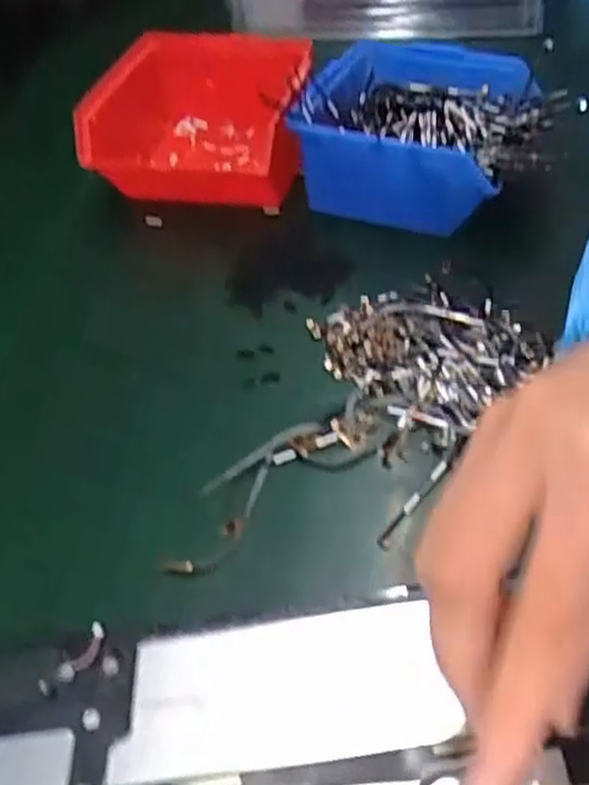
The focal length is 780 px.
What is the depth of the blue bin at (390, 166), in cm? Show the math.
Endpoints: (307, 92), (539, 92)
Physical span ≈ 14.8 cm
Span in the image = 539 − 307 = 232 px
Distance = focal length × physical span ÷ span in the image = 780 × 14.8 ÷ 232 = 49.8 cm
